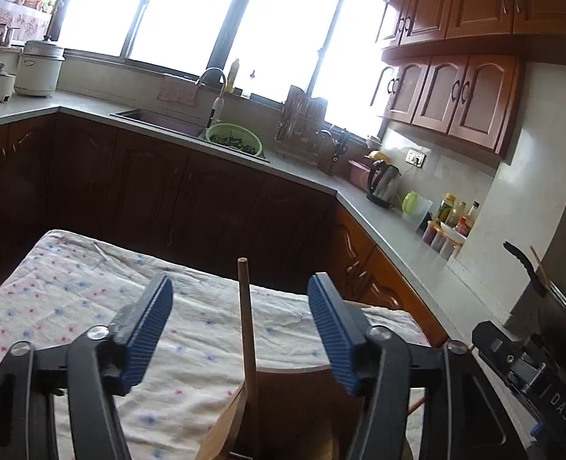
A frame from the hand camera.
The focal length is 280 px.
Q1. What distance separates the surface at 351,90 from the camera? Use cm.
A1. 186.3 centimeters or so.

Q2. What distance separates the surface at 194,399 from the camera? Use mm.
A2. Depth: 266 millimeters.

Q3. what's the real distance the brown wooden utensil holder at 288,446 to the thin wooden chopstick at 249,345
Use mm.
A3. Roughly 122 millimeters in a straight line.

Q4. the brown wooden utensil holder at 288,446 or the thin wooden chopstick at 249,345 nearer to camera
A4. The thin wooden chopstick, it seems.

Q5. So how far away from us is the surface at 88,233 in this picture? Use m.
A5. Close to 1.236 meters.

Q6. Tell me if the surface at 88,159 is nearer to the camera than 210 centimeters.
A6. Yes.

